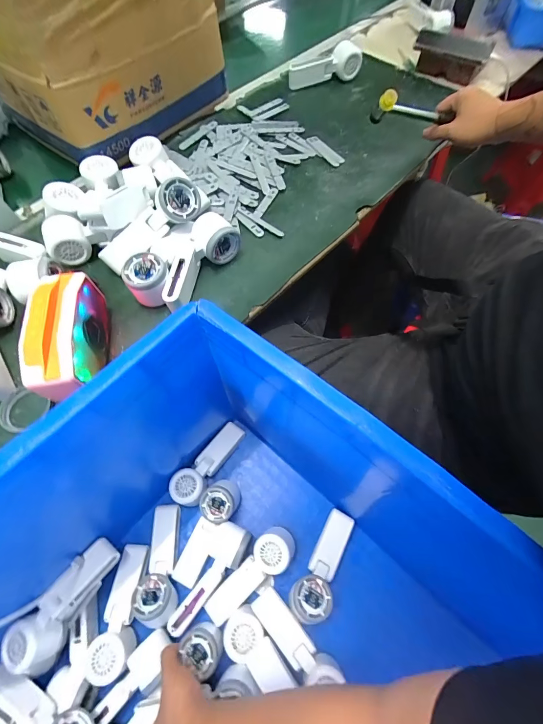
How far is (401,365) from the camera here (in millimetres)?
468

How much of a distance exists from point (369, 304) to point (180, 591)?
853mm

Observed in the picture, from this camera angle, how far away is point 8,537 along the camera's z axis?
44.7cm

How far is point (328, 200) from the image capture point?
568 millimetres

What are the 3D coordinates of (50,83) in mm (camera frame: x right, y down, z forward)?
(-310, -390, 447)

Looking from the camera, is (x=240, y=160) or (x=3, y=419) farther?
(x=240, y=160)

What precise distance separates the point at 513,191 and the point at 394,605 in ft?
6.079

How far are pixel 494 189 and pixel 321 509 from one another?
1786 millimetres

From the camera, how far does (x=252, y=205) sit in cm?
55.3

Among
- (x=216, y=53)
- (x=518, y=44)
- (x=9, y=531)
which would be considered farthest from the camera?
(x=518, y=44)

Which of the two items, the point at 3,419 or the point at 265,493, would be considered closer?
the point at 3,419

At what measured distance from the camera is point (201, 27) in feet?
1.686

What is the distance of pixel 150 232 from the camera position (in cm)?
46.6

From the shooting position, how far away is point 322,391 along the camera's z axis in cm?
29.6

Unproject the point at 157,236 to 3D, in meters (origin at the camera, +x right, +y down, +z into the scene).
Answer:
(-0.169, -0.186, 0.471)

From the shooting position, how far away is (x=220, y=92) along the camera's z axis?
628 mm

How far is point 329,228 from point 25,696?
794 mm

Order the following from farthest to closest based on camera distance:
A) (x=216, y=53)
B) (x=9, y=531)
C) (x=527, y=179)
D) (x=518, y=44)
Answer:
(x=527, y=179) → (x=518, y=44) → (x=216, y=53) → (x=9, y=531)

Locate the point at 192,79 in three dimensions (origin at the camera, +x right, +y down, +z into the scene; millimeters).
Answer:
(-149, -537, 606)

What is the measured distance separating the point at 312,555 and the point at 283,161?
709 millimetres

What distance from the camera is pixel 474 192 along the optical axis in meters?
1.581

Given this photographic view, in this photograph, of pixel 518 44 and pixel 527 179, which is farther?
pixel 527 179

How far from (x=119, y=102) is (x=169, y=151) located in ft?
0.361
